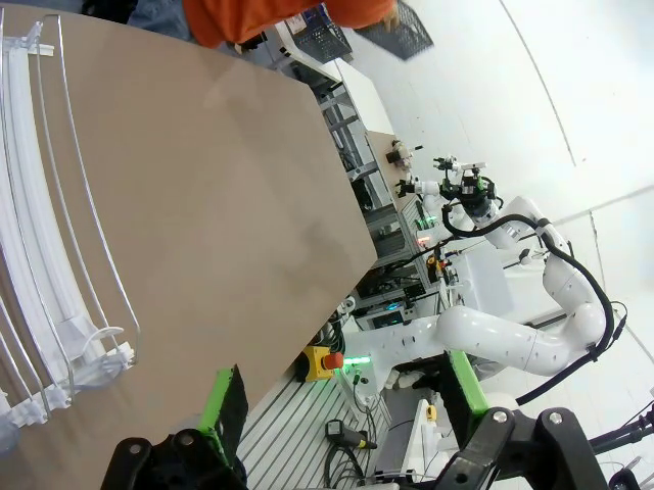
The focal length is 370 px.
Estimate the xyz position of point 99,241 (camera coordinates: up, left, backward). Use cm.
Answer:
(2.3, 24.4, -33.1)

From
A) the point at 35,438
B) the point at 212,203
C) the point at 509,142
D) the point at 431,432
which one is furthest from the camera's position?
the point at 509,142

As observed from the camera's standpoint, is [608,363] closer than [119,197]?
No

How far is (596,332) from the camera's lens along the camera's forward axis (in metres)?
0.719

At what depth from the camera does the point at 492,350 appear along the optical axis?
2.724 feet

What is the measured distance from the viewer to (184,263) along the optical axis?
0.439 meters

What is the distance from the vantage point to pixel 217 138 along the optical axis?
1.875 feet

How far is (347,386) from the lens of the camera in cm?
98.3

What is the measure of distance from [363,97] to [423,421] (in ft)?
7.322

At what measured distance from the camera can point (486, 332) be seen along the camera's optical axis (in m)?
0.835

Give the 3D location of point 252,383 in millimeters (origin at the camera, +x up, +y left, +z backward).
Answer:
(-165, 112, -483)

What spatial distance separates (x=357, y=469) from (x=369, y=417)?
18.4 cm

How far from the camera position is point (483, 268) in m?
2.630

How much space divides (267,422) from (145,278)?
429mm

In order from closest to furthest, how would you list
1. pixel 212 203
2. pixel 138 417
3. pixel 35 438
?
pixel 35 438, pixel 138 417, pixel 212 203

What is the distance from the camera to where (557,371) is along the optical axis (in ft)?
2.547

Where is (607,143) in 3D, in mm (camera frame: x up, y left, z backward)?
(1404, -3175, -3314)

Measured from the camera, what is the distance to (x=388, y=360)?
957mm

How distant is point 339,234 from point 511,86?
3.794m

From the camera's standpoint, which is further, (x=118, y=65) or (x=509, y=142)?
(x=509, y=142)

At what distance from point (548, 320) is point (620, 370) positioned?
120.2cm

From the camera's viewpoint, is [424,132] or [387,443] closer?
[387,443]

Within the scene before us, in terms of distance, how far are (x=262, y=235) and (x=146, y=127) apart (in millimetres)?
265
